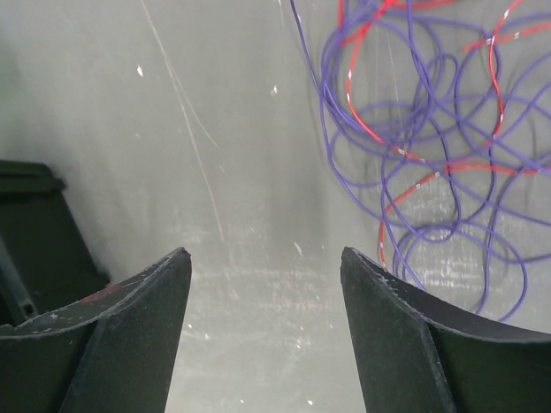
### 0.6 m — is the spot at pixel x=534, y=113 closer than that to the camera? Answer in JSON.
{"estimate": true}

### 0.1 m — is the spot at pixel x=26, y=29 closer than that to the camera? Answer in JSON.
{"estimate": false}

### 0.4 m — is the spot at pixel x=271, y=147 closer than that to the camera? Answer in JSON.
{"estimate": true}

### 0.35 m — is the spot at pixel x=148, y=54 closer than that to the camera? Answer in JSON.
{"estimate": true}

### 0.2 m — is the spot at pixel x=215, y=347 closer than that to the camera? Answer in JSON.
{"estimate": false}

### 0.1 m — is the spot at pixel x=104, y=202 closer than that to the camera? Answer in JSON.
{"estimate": false}

